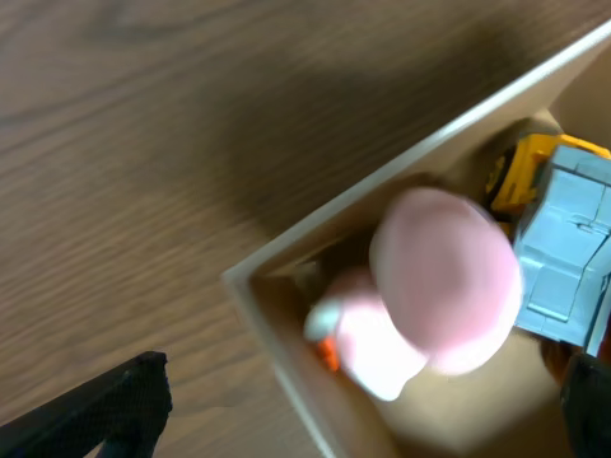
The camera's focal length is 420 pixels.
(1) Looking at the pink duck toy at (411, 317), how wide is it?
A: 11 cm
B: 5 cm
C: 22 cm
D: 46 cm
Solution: B
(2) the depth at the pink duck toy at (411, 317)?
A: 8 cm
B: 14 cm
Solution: B
